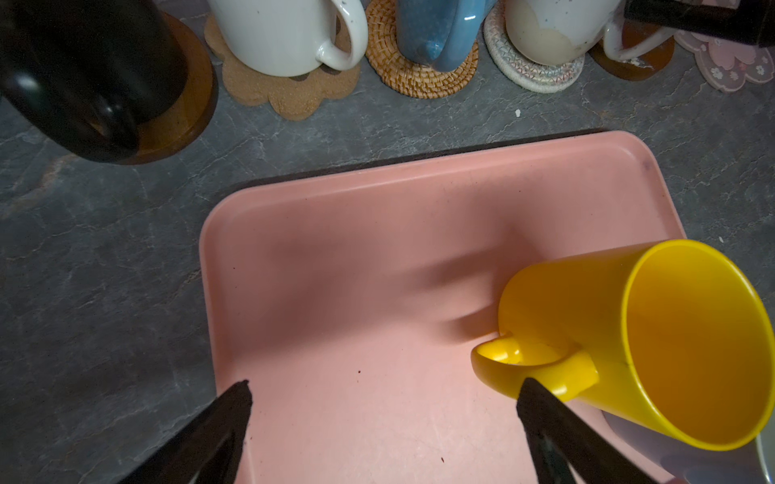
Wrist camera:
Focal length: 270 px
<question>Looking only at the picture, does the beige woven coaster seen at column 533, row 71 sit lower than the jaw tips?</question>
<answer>no</answer>
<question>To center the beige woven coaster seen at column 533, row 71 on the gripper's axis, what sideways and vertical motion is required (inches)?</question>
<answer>right: 5.6 in, up: 4.1 in</answer>
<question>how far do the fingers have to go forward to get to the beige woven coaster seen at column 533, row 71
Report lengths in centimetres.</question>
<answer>~23.0 cm</answer>
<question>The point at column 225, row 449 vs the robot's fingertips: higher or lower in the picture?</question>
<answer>lower</answer>
